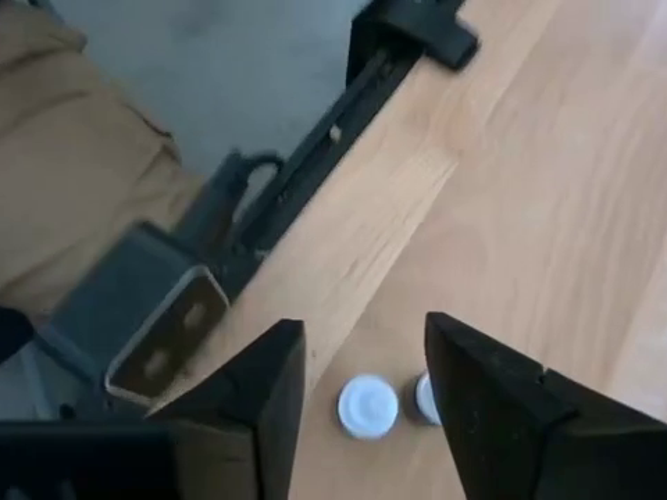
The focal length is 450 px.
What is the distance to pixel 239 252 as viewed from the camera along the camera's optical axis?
0.19 meters

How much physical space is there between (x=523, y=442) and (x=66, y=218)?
1.514 feet

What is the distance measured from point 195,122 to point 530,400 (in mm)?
1186

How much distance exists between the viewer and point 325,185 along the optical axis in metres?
0.20

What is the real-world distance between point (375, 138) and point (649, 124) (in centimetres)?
13.9

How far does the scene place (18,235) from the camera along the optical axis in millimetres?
424

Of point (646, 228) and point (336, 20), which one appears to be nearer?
point (646, 228)

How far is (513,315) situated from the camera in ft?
0.60

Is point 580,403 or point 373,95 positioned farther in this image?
point 373,95

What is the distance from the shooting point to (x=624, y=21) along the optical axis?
0.26 metres

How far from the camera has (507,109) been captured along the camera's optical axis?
0.739ft

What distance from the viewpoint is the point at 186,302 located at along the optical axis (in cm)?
13.2

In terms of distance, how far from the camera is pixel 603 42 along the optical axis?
248 millimetres

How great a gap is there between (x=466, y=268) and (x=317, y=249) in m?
0.06

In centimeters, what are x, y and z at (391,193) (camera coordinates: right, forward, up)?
(2.5, 20.2, 2.5)

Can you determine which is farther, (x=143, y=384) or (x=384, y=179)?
(x=384, y=179)

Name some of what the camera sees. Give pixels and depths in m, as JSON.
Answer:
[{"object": "black frame rail", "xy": [292, 175], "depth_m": 0.203}]

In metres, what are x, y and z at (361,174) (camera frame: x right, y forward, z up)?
(0.013, 0.205, 0.034)
